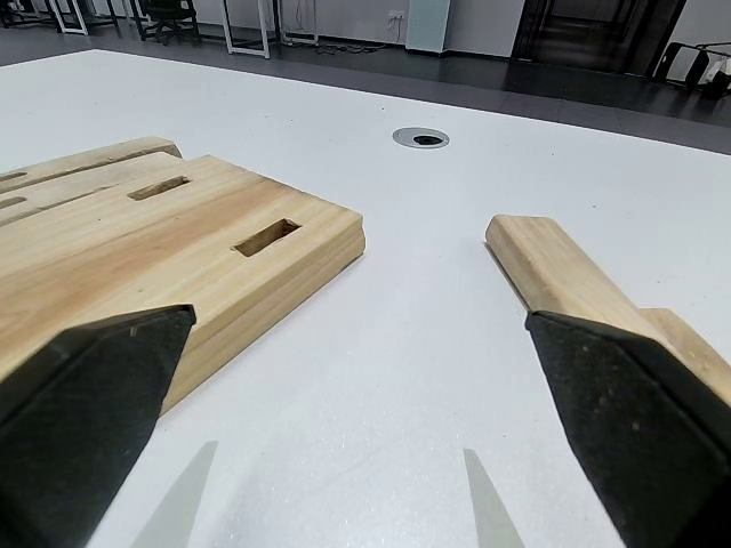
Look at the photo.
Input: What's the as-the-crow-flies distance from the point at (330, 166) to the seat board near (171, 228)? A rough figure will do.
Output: Looks like 16 cm.
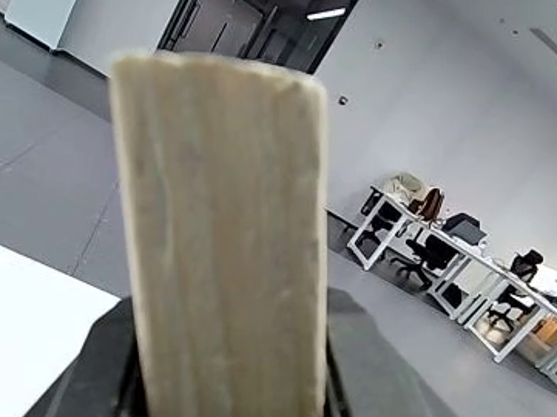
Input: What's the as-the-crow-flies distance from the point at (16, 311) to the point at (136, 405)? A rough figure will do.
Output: Looks like 32 cm.
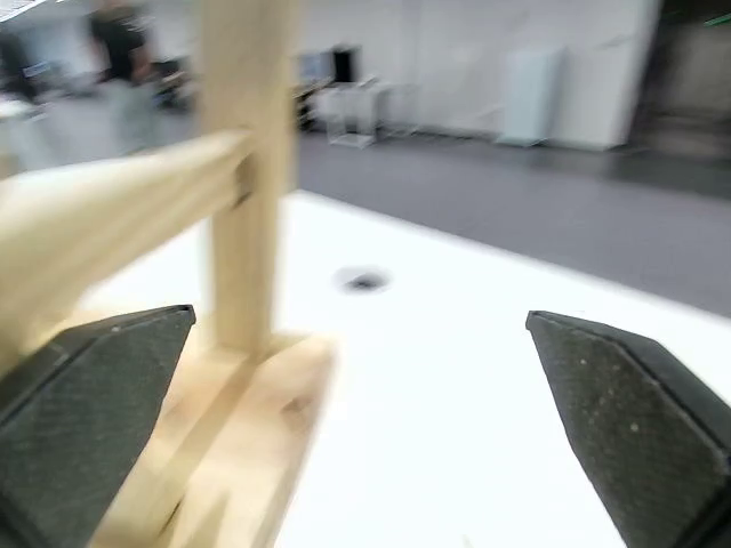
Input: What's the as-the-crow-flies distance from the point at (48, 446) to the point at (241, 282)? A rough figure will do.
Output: Looks like 15 cm.
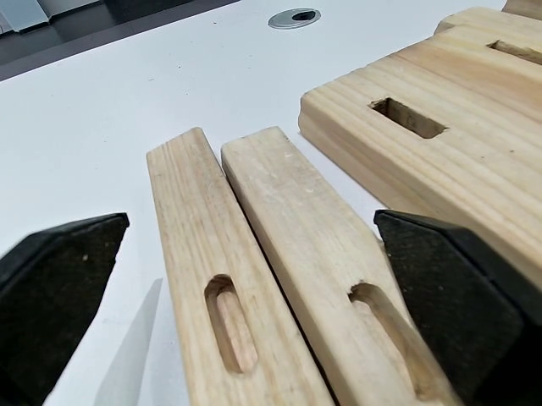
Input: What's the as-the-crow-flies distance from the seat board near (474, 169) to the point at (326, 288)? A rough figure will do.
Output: Looks like 7 cm.
